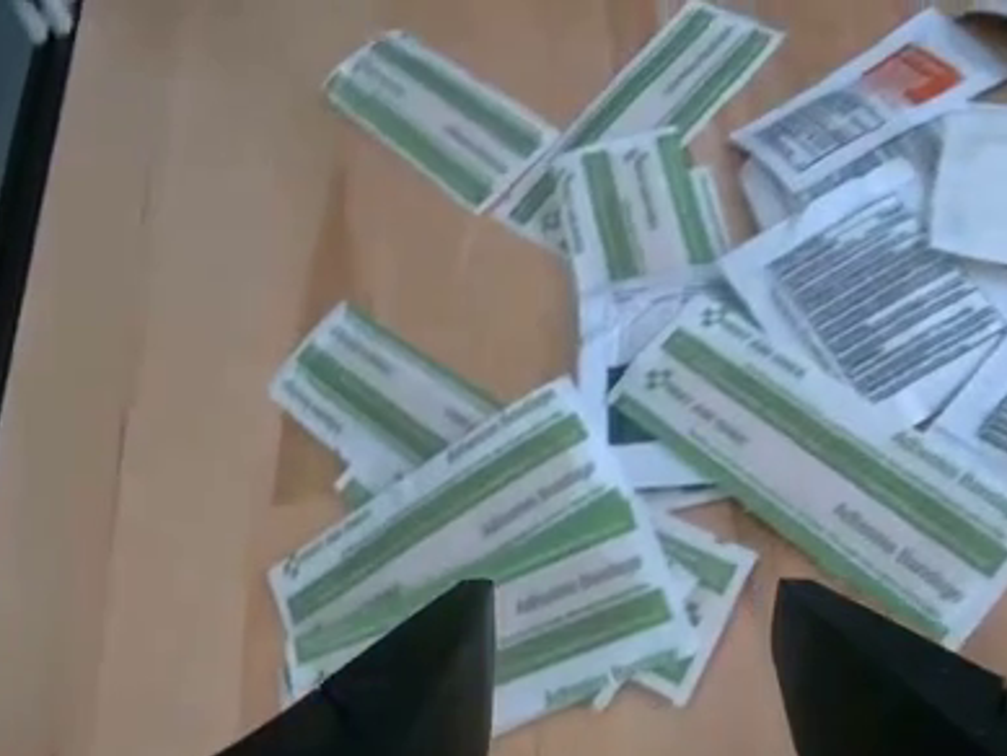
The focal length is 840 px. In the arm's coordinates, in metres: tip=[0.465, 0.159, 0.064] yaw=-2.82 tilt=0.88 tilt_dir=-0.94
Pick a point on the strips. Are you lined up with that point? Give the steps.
Strips: pixel (630, 609)
Going straight down, the gripper lands at: (737, 701)
Gap right in the image: about -0.019 m
Gap up in the image: about 0.019 m
Image right, in the arm's axes = (cos(yaw), sin(yaw)) = (cos(-2.82), sin(-2.82)) = (-0.949, -0.316)
Image up, in the arm's axes = (-sin(yaw), cos(yaw)) = (0.316, -0.949)
Move = gap right * image right + gap up * image up = -0.019 * (-0.949, -0.316) + 0.019 * (0.316, -0.949) = (0.024, -0.012) m
New position = tip + move = (0.465, 0.159) + (0.024, -0.012) = (0.489, 0.147) m
Distance to move = sqrt(0.024^2 + (-0.012)^2) = 0.027 m
Lined up (within 0.02 m)? 0.027 >= 0.02, so no
